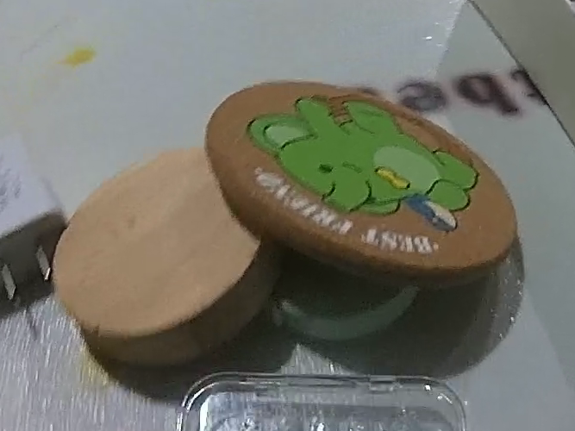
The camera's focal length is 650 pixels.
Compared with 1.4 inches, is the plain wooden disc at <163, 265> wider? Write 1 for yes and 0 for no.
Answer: 1
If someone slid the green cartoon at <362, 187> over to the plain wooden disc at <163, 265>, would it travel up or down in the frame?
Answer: Down
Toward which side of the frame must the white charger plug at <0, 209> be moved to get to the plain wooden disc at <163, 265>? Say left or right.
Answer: Right
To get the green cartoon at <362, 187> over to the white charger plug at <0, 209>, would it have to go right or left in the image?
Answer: Left
